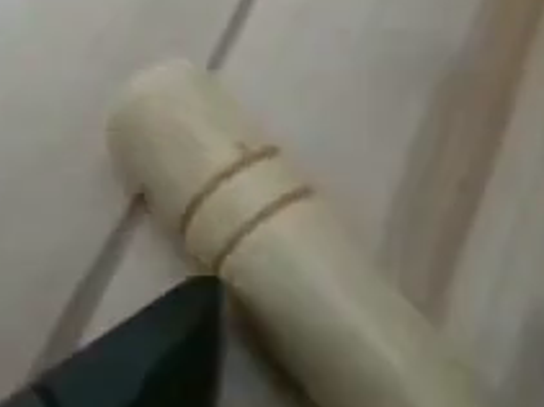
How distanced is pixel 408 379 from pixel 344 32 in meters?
0.053

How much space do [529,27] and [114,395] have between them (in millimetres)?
86

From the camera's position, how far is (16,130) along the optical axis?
0.115m

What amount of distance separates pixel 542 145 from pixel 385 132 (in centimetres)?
2.3

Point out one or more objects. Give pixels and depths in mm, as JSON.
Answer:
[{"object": "wooden handle", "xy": [310, 318], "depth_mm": 102}]

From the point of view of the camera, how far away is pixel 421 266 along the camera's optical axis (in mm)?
114

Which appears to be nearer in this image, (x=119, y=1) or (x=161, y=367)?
(x=161, y=367)

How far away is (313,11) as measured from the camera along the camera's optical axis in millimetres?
125

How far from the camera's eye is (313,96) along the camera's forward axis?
0.120 meters

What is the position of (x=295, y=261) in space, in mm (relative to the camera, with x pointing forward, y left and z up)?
(104, -3, -7)

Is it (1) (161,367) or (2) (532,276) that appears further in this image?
(2) (532,276)

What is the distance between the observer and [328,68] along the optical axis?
121 mm

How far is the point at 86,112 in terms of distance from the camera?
11.7 centimetres

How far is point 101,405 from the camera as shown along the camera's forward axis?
72 mm

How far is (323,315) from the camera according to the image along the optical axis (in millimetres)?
102

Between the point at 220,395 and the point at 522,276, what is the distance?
0.043m

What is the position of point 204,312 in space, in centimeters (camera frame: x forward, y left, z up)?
(9.5, 0.7, -1.2)
